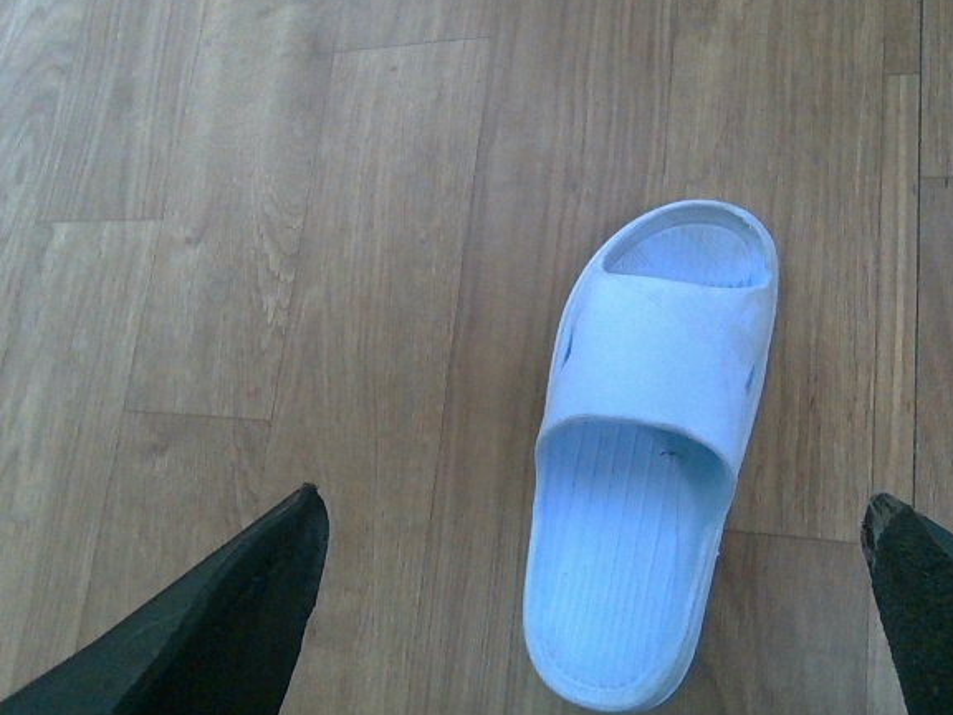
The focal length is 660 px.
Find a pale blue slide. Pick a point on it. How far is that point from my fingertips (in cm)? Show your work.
Where the fingertips would meet: pixel (586, 508), depth ≈ 10.2 cm
Pale blue slide: pixel (598, 510), depth ≈ 29.3 cm
Ahead = object depth - fingertip depth = 29.3 - 10.2 = 19.1 cm
Right of the fingertips ≈ 2.2 cm
Down from the fingertips ≈ 4.1 cm
Distance = sqrt(ahead^2 + right^2 + down^2) = sqrt(19.1^2 + 2.2^2 + 4.1^2) = 19.7 cm
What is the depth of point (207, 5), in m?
0.469
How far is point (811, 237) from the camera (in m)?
0.315
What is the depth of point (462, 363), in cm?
35.8
